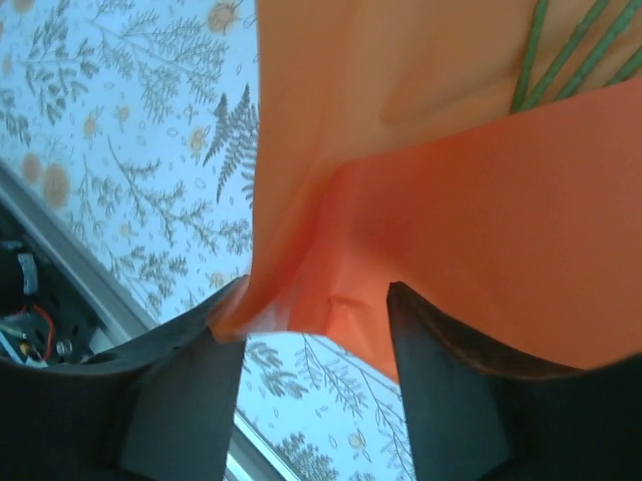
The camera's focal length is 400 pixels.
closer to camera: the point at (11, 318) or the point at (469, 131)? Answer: The point at (469, 131), by the look of it.
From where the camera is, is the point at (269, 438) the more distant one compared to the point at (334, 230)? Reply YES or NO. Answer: YES
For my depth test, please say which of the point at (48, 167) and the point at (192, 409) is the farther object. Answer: The point at (48, 167) is the more distant one.
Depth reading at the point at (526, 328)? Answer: Depth: 0.179 m.
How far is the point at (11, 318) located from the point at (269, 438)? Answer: The distance is about 0.256 m.
